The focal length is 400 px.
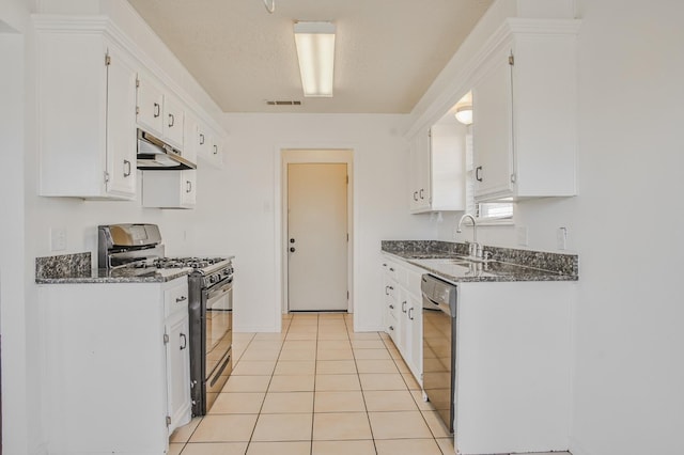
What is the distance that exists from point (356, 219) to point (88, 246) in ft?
8.92

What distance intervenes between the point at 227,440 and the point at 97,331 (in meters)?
0.89

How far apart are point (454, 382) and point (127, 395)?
164cm

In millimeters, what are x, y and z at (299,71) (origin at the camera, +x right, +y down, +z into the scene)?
(-349, -1296, 3281)

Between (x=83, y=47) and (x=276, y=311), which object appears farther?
(x=276, y=311)

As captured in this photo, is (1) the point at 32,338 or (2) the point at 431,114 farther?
(2) the point at 431,114

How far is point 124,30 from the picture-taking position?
2.36 m

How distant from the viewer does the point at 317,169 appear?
546cm

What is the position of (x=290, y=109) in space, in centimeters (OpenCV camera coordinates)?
(-56, -128, 428)

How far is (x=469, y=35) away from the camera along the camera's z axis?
2.76 m

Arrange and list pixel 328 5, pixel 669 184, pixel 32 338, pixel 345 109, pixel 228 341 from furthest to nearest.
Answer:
pixel 345 109 → pixel 228 341 → pixel 328 5 → pixel 32 338 → pixel 669 184

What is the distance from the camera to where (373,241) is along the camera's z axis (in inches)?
176

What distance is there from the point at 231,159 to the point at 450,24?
270cm

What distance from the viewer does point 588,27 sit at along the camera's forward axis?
6.22 ft

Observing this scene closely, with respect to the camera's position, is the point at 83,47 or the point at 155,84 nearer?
the point at 83,47

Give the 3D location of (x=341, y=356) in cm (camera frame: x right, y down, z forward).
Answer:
(0, 116, 358)

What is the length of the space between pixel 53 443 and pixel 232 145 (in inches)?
124

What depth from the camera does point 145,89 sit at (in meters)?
2.37

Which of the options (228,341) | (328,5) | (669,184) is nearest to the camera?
(669,184)

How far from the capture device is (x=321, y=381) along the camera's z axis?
9.73 feet

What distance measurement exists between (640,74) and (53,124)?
103 inches

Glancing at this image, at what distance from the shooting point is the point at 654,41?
4.97 ft

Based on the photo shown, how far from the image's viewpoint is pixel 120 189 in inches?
83.0
